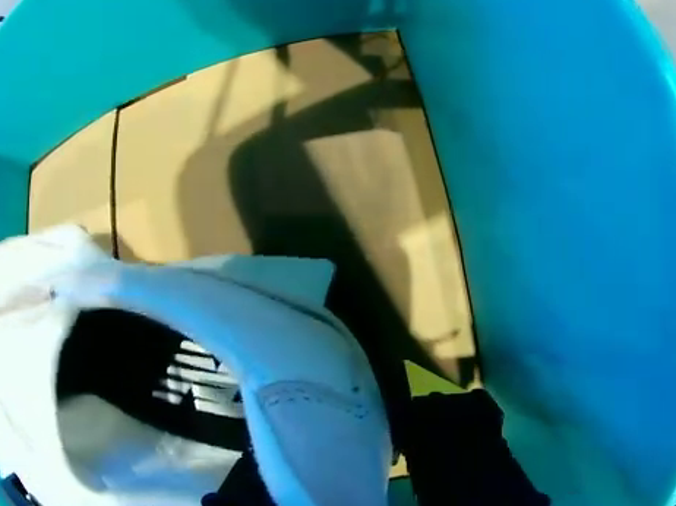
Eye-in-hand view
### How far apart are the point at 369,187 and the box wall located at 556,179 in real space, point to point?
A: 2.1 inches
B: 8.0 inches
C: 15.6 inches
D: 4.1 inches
D

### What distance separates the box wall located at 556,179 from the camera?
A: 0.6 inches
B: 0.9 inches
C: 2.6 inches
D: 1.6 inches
C

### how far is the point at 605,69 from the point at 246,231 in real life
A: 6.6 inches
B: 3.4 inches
A

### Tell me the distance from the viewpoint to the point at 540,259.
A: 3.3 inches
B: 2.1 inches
A

